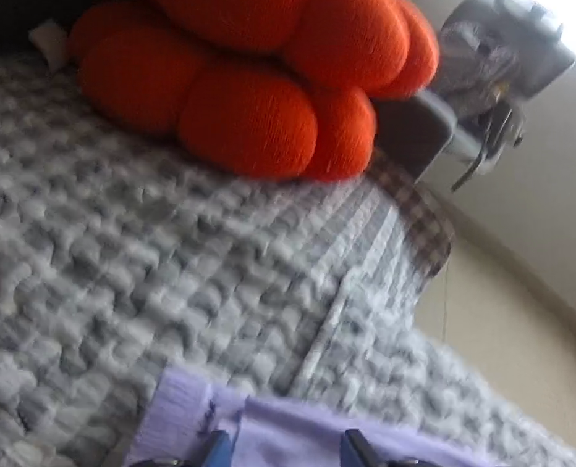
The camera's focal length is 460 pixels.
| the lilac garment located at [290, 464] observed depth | 175 mm |
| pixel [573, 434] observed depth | 1247 mm |
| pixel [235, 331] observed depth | 268 mm |
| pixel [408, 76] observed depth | 469 mm |
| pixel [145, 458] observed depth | 155 mm |
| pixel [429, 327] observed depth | 1256 mm |
